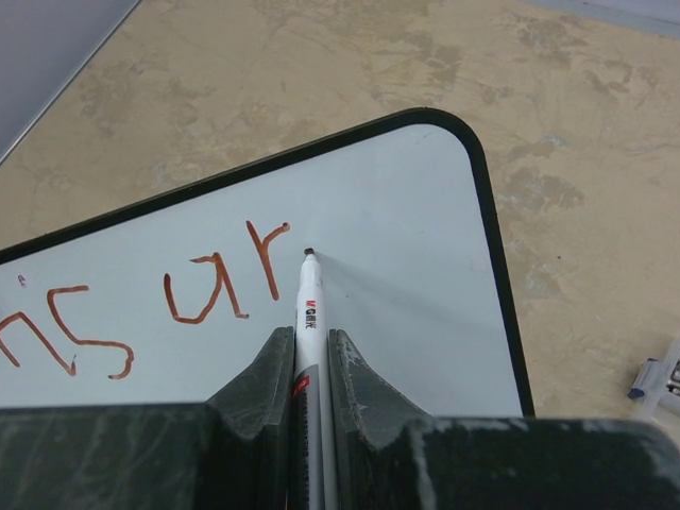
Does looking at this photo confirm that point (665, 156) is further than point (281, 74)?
No

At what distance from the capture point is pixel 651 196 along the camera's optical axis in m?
0.38

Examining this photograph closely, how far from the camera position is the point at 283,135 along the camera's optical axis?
18.81 inches

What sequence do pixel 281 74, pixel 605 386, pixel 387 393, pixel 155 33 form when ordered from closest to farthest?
pixel 387 393, pixel 605 386, pixel 281 74, pixel 155 33

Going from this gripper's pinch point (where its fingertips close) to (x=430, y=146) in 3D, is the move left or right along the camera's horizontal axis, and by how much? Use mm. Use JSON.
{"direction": "right", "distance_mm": 43}

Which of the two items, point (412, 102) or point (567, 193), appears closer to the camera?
point (567, 193)

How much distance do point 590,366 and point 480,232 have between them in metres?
0.22

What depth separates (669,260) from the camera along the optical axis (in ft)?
1.17

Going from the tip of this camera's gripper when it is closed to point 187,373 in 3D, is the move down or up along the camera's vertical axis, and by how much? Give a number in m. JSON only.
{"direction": "down", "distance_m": 0.029}

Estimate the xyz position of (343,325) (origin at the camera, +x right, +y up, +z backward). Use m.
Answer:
(0.001, -0.031, -0.203)

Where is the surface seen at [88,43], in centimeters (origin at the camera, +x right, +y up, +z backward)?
(-34.2, 28.8, -60.8)

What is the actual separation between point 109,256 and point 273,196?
0.253ft

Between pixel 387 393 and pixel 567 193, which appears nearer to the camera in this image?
pixel 387 393

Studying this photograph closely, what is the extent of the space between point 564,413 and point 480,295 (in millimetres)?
197

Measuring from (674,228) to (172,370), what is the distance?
1.238 feet

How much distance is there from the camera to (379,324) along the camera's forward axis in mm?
202

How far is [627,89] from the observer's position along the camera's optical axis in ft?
1.36

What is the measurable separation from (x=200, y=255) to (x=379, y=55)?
375 mm

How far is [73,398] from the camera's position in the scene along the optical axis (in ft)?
0.73

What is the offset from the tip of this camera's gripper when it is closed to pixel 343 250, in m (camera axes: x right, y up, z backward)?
(0.010, 0.030, -0.045)

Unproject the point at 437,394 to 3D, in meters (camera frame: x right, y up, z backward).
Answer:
(0.044, -0.064, -0.211)

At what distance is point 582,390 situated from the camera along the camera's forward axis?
1.105ft

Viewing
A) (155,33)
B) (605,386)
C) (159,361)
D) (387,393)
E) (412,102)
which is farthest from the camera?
(155,33)

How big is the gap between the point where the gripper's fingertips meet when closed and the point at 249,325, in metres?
0.07

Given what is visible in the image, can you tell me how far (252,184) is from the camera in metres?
0.18

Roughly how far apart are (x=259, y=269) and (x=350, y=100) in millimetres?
327

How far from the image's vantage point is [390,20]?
50.3 centimetres
